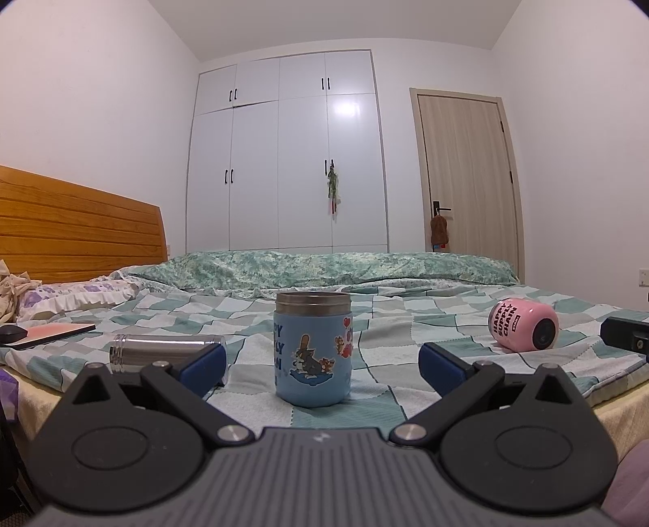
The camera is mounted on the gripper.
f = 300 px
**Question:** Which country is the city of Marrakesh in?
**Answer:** Morocco

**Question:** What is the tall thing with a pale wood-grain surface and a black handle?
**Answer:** A closed door

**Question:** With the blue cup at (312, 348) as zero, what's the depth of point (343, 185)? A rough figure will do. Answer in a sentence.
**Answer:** The depth of point (343, 185) minus the depth of the blue cup at (312, 348) comes out to 205 centimeters.

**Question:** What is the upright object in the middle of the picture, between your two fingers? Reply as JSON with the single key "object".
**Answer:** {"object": "blue cup"}

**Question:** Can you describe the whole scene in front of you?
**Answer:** I'm in a white-walled bedroom, facing a bed with a green, grey and white checked cover. A blue cup stands in front of my open gripper, with a silver cylinder and a pink cup lying on their sides to the left and right. Behind the bed are a white built-in wardrobe and a closed door.

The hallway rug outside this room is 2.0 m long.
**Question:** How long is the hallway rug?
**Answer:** The hallway rug is 2.0 m long.

